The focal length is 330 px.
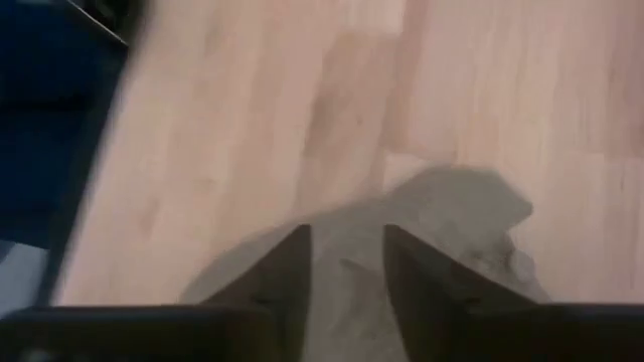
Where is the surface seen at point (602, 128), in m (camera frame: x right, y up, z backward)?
(0.157, 0.030, -0.181)

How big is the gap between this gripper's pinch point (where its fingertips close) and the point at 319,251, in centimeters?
9.3

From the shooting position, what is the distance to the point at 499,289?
65 mm

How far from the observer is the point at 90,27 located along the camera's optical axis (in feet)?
0.71

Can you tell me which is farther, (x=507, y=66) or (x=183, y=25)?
(x=183, y=25)

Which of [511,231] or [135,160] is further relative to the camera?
[135,160]

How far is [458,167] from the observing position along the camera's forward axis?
19.2 cm

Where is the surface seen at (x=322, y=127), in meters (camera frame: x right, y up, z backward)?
(0.000, 0.036, -0.211)

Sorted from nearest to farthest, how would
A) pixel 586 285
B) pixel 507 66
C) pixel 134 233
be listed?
pixel 586 285
pixel 507 66
pixel 134 233

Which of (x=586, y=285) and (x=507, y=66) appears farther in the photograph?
(x=507, y=66)

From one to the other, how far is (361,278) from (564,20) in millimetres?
197

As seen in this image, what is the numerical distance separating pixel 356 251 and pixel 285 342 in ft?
0.44

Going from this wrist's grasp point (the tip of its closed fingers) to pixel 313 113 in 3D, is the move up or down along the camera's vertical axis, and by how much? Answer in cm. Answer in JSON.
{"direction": "up", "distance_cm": 6.4}

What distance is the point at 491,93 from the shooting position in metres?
0.20

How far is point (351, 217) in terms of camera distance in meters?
0.20

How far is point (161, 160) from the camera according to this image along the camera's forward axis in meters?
0.23

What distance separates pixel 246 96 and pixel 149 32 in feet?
0.34

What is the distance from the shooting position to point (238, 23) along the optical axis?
23.8cm

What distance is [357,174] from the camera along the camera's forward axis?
0.20 meters

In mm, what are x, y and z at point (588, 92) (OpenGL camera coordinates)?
(153, 52, -185)

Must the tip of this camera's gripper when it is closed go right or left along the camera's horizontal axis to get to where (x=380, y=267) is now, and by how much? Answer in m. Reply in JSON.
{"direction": "right", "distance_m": 0.024}

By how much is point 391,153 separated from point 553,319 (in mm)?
166

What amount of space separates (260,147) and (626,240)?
21.3 cm

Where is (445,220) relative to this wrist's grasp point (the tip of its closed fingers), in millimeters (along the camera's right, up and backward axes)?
(60, -4, -79)

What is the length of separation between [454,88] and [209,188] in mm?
169

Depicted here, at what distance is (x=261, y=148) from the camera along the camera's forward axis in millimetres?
217

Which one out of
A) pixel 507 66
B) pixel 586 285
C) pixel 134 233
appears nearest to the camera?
pixel 586 285
